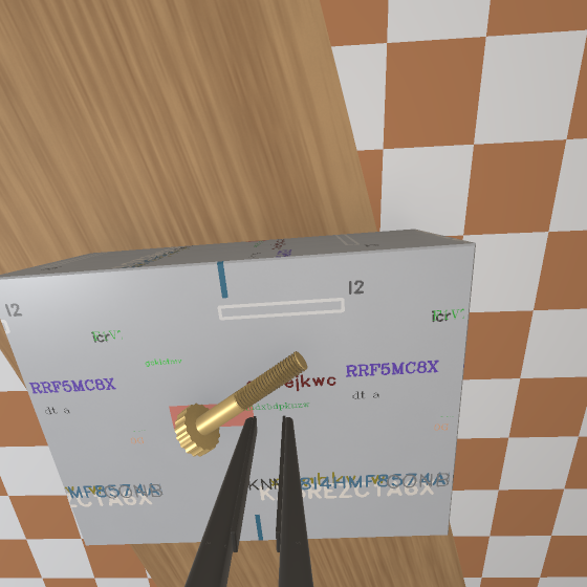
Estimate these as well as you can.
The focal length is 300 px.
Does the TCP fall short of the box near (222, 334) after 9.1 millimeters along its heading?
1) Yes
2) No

1)

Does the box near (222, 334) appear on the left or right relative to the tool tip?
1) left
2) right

1)

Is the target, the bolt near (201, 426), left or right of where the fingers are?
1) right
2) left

2)

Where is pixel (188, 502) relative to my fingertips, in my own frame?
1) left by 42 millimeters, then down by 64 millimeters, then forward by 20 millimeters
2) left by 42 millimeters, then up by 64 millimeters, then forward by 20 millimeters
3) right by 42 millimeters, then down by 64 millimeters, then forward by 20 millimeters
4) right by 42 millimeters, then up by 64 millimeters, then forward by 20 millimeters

1)

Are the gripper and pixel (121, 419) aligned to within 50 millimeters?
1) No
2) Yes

1)

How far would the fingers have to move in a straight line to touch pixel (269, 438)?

32 millimeters

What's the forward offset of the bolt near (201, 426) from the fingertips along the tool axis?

8 millimeters

